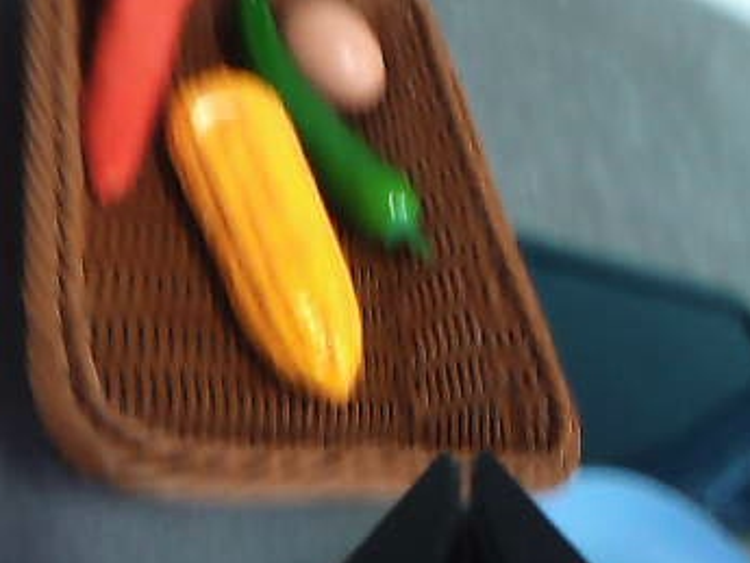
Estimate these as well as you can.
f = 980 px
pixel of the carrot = <148, 24>
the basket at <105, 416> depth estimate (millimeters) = 254
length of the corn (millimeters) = 139
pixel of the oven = No oven in view.
